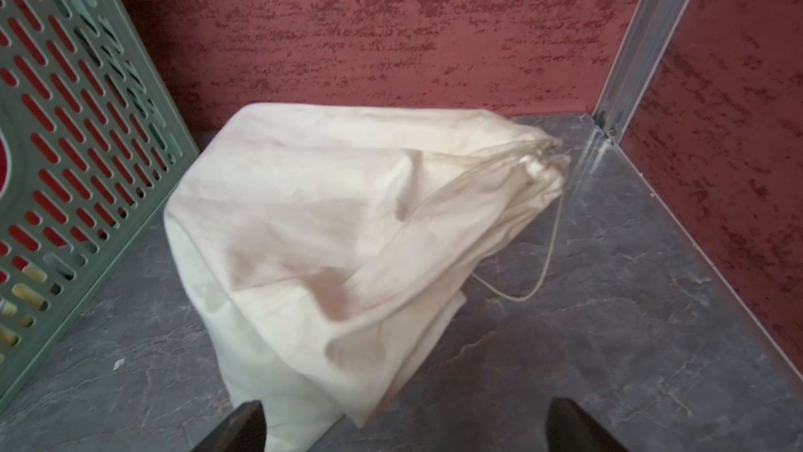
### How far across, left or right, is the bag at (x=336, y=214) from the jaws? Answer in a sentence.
The lateral shift required before the jaws line up with the bag is 33 mm left.

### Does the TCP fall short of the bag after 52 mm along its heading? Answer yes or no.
Yes.

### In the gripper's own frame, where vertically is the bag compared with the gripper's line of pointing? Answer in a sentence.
The TCP, moving up or down in the tool frame to center on the bag, needs to go 22 mm up.

